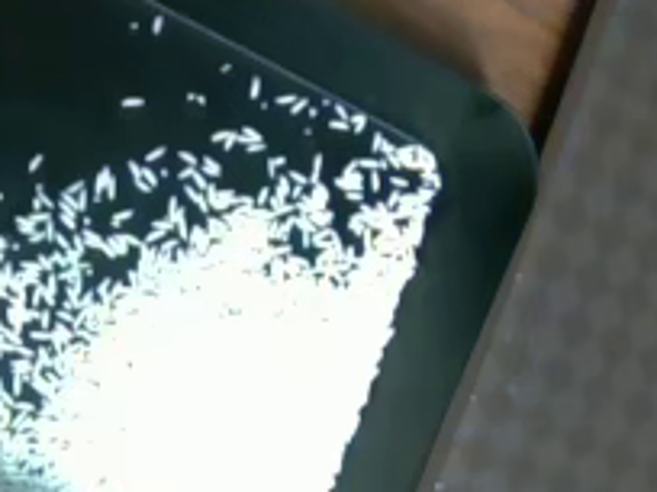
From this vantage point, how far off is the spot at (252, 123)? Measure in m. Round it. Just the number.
0.34
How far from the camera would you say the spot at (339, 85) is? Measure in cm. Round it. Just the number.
35
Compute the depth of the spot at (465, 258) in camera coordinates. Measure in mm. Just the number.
367
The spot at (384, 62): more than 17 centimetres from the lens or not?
Yes.
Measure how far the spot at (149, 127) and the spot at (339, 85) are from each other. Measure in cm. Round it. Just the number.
6
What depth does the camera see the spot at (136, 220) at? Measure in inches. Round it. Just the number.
13
